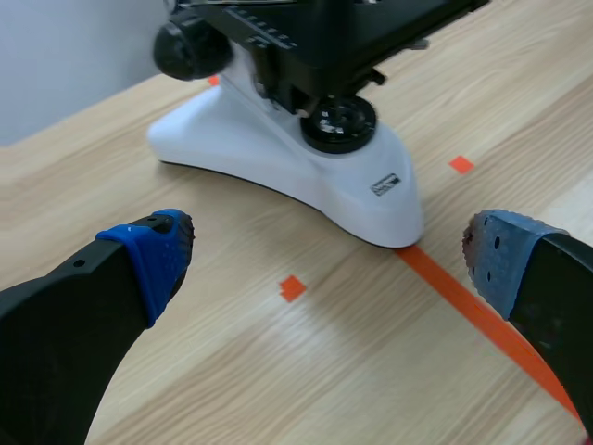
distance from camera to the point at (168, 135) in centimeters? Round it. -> Approximately 37 cm.
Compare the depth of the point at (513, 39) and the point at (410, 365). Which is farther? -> It's the point at (513, 39).
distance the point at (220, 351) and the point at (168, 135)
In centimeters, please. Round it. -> roughly 22 cm
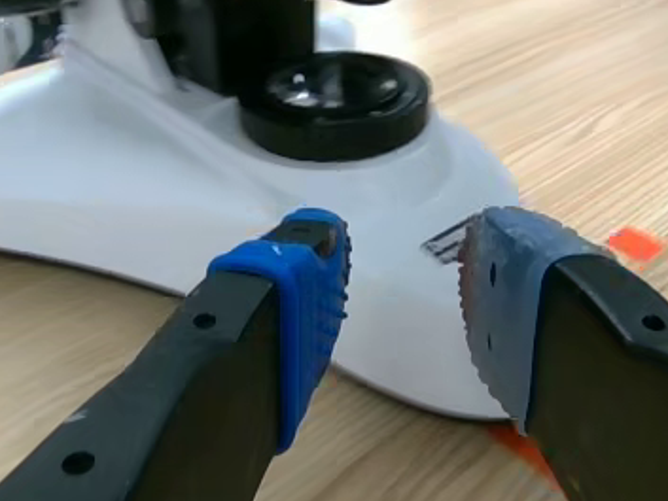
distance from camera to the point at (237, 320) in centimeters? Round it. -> Approximately 11 cm.
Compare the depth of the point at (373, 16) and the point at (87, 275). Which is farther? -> It's the point at (373, 16).
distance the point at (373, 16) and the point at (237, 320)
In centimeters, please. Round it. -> roughly 49 cm
